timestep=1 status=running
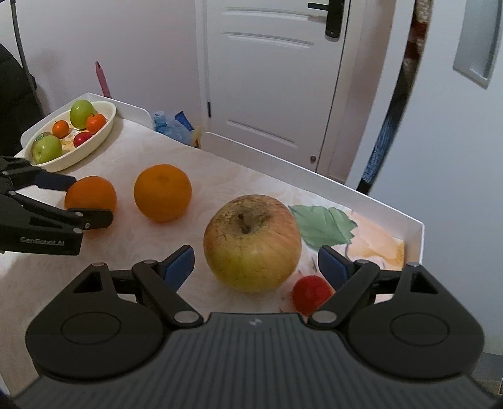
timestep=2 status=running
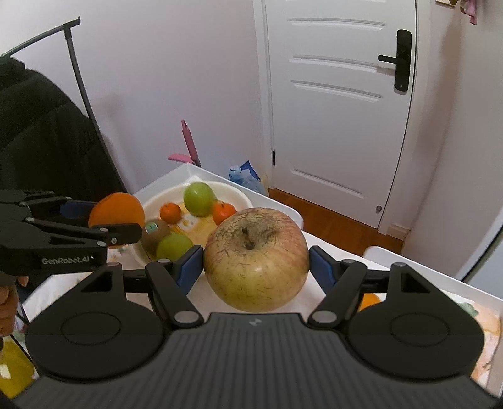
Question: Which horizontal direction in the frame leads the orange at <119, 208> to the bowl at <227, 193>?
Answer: Right

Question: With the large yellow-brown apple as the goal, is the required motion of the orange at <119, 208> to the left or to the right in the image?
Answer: Right

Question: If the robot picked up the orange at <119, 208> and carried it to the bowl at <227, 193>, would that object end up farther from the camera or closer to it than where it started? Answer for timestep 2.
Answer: Farther

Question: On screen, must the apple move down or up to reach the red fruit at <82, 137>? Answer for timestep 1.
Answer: Up

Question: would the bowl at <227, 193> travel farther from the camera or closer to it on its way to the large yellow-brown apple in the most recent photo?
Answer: Closer

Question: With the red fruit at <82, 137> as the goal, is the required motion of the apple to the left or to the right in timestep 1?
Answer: Left

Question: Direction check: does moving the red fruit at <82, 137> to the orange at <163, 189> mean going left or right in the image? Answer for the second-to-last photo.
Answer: Right

